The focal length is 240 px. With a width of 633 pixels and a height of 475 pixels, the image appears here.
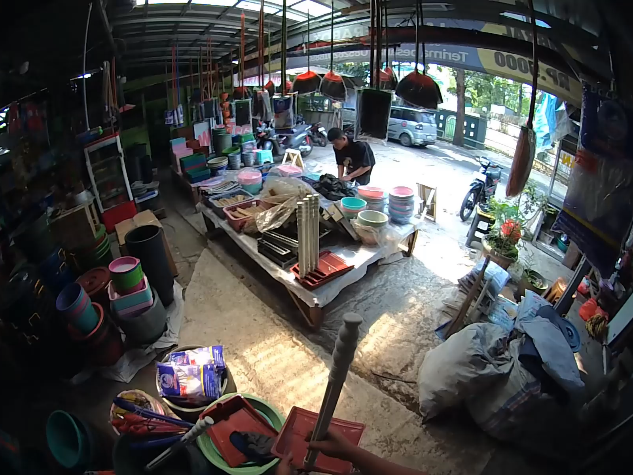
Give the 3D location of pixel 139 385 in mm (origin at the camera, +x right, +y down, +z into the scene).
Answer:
(-1079, 905, 988)

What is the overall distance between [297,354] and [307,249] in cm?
72.6

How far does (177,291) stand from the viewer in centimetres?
180.9

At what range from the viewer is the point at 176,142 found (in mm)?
3265

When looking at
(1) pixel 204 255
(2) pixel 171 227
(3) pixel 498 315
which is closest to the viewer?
(3) pixel 498 315

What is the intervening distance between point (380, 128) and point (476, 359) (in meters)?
1.272

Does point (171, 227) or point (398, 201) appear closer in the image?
point (398, 201)

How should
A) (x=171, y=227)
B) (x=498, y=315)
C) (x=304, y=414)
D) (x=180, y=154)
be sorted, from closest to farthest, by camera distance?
1. (x=304, y=414)
2. (x=498, y=315)
3. (x=171, y=227)
4. (x=180, y=154)

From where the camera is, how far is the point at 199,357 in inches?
38.29

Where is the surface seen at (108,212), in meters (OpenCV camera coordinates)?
(-2.633, -0.333, 2.255)

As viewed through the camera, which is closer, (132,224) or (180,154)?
(132,224)

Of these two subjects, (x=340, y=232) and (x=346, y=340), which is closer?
(x=346, y=340)

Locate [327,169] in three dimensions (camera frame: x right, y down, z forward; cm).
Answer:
(14.5, -92.1, 320.8)

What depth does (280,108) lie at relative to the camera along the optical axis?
1.615 m

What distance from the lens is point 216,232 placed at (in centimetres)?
270.5

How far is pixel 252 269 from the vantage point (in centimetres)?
226.8

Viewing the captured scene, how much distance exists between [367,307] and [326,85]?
1.937 metres

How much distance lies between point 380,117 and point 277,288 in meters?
1.587

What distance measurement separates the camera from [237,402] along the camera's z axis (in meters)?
0.821

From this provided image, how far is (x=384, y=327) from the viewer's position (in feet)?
5.454

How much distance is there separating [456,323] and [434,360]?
576 mm

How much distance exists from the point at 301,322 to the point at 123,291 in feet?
4.253

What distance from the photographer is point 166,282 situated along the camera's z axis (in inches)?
62.10
